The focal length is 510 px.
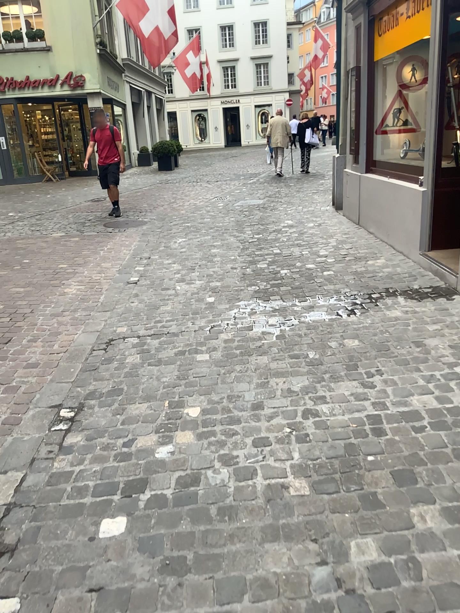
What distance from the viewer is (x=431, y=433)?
2.21m

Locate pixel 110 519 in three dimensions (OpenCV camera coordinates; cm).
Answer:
(-44, 82, 190)

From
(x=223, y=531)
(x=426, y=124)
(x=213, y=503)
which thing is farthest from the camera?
(x=426, y=124)

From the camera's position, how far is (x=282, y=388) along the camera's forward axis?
8.90 feet

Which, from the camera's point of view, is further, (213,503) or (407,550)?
(213,503)

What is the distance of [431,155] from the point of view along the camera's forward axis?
13.8 feet

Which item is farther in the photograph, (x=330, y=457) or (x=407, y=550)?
(x=330, y=457)

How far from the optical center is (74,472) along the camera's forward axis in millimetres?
2201

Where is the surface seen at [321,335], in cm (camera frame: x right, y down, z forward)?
(60, 23, 330)

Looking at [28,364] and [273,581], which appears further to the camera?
[28,364]

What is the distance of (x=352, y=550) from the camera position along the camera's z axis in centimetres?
165

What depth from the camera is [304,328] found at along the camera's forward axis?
11.3ft

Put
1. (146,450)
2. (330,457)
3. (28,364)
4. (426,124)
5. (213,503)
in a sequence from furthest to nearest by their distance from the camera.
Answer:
(426,124), (28,364), (146,450), (330,457), (213,503)

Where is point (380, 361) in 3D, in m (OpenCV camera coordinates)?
(0.86, 0.35, 2.87)

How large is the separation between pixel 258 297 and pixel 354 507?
245 cm

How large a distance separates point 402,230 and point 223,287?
1.84 metres

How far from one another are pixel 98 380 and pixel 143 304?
4.27 feet

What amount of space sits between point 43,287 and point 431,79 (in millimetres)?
3828

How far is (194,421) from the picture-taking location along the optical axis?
8.16 ft

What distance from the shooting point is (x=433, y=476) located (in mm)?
1953

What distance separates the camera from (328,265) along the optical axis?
4.81 m

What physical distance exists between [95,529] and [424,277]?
11.0ft

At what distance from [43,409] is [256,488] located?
53.0 inches
